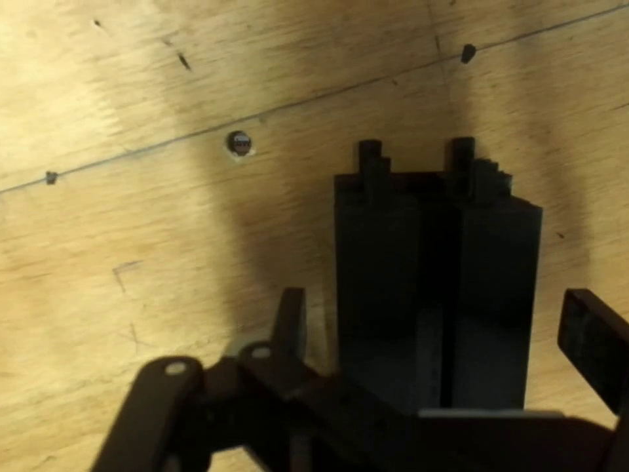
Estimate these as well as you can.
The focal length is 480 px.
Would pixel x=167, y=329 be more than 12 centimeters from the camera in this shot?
yes
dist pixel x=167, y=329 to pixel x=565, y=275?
Approximately 16.6 centimeters.
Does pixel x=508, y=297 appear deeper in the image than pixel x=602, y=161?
no
